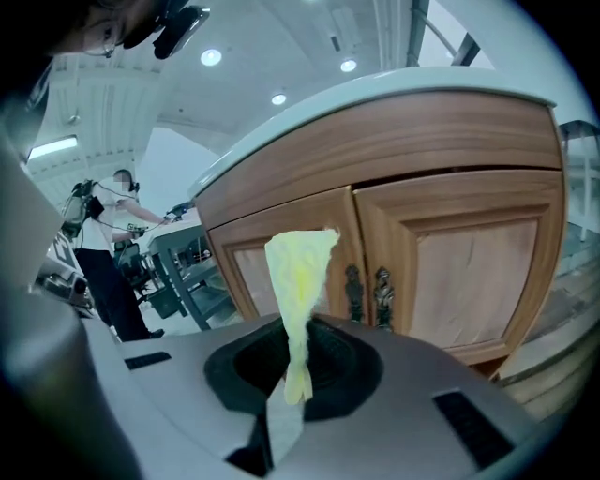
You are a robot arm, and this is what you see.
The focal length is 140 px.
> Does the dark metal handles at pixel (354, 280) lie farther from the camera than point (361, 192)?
Yes.
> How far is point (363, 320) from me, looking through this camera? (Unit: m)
0.157 m.
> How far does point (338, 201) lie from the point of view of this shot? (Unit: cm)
12.8 cm.
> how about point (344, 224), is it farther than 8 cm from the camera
Yes.
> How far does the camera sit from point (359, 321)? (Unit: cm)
16.0 cm.
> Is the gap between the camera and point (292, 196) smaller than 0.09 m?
No.
